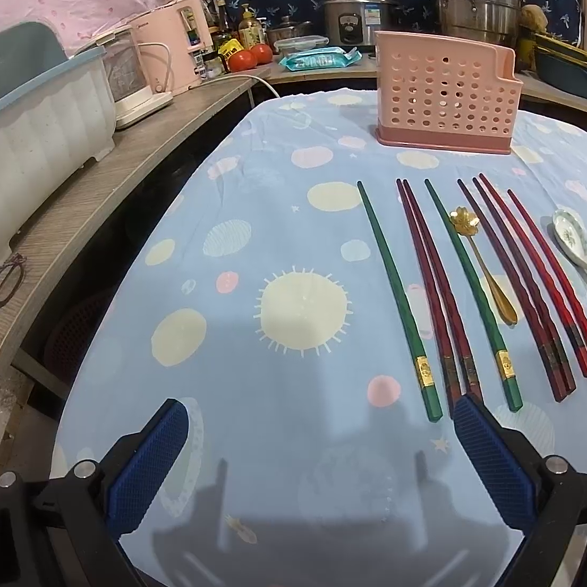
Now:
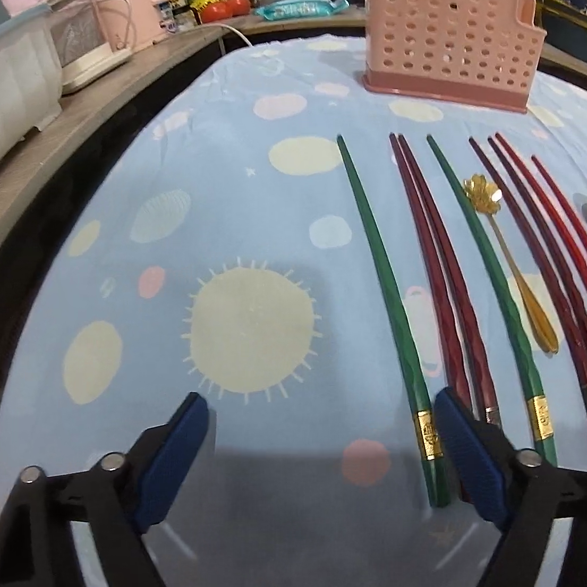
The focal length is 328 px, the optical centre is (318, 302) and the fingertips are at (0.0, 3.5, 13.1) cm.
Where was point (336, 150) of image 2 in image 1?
[357, 192]
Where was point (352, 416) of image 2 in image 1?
[373, 363]
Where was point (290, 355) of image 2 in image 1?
[332, 326]
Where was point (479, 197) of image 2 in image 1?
[462, 224]
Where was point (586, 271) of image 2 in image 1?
[544, 271]
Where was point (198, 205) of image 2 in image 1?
[257, 231]
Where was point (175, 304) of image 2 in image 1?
[248, 296]
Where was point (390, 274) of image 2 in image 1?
[397, 276]
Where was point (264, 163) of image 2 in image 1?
[305, 202]
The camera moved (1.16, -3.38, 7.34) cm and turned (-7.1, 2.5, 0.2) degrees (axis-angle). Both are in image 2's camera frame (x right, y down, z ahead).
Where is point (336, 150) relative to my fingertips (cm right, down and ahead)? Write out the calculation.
In image 1: (357, 192)
Lens distortion: too large to triangulate
Depth by eye ≈ 21.5 cm
Right of the camera ≈ 1.3 cm
Down from the camera ≈ -10.8 cm
Offset = (right, down, depth) − fingertips = (1.3, -10.8, 21.5) − (0.0, 3.5, 13.1) = (1.3, -14.3, 8.4) cm
Between the fingers? no
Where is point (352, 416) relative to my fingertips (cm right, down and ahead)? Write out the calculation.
In image 1: (373, 363)
Lens distortion: small
Corrected for the turn = (373, 363) rotated by (7.1, -2.5, -0.2) degrees = (358, 321)
Parallax in y = 321 − 416 = -95 px
Pixels from centre = 321 − 302 = 19 px
Depth = (focal length × move down − pixels from centre × move ahead) / parallax = (328 × (-3.38) − 19 × 7.34) / (-95) = (-1108.64 − 139.46) / (-95) = -1248.1 / (-95) = 13.1 cm
Right of the camera ≈ 1.4 cm
Down from the camera ≈ 4.8 cm
Offset = (right, down, depth) − fingertips = (1.4, 4.8, 13.1) − (0.0, 3.5, 13.1) = (1.4, 1.3, 0.0) cm
Between the fingers? maybe
